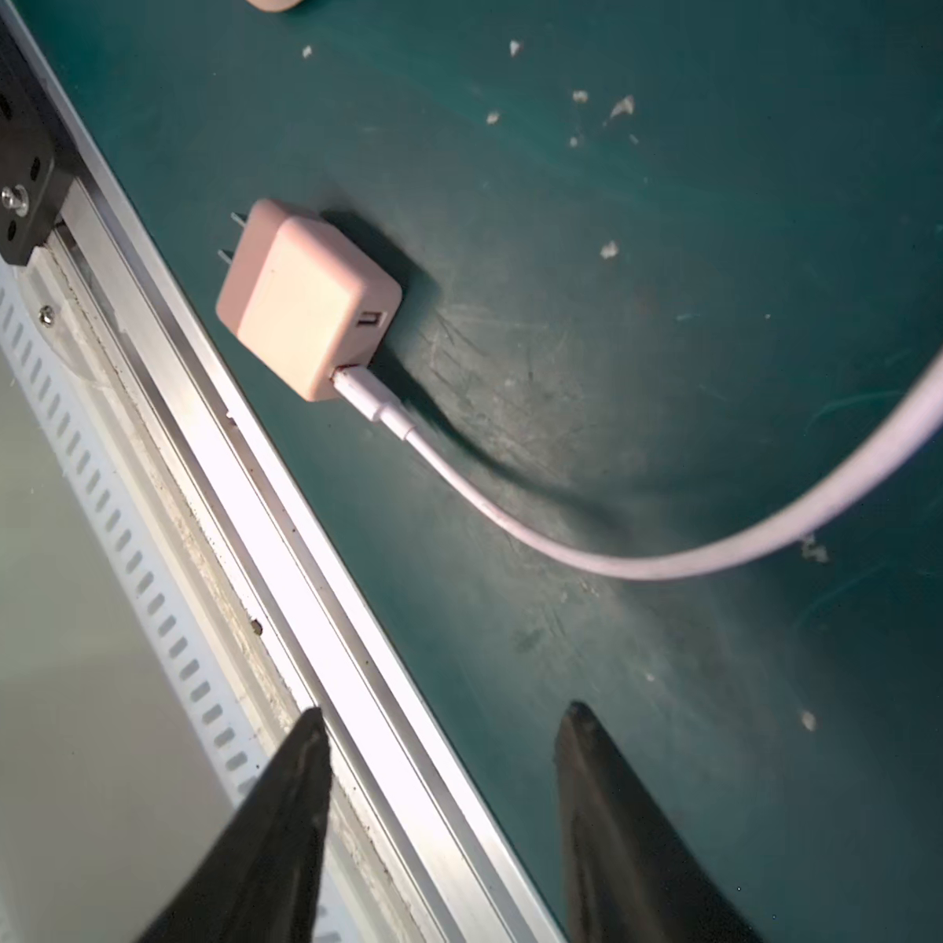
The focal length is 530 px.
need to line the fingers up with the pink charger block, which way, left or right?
left

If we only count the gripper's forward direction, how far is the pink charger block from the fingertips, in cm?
9.2

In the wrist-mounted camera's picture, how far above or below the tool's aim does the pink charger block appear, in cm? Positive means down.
-5.3

